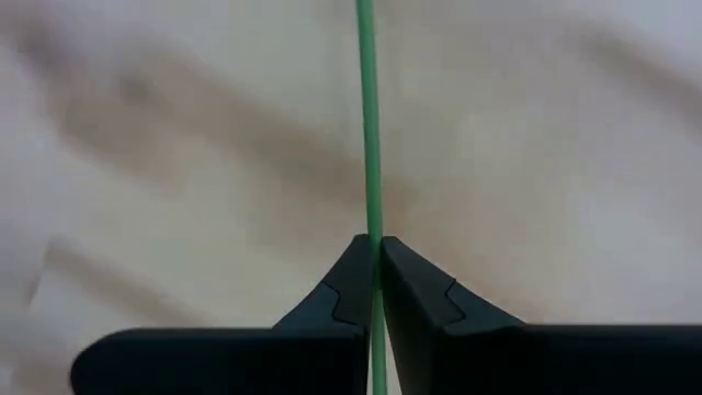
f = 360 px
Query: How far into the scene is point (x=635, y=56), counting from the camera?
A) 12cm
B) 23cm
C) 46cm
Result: A
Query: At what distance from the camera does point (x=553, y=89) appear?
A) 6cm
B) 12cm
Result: B
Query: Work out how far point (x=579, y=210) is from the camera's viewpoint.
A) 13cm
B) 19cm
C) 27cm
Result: A
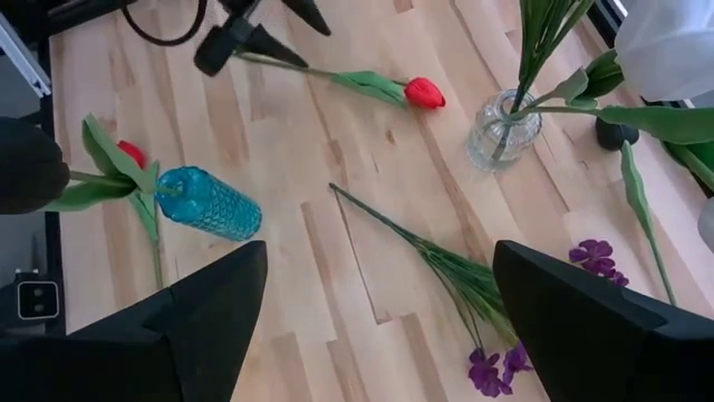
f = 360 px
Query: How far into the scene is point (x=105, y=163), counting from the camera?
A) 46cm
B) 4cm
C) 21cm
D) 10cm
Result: C
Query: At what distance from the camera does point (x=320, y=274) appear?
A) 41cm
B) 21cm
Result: A
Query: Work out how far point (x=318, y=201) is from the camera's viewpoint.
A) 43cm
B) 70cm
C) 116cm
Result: A
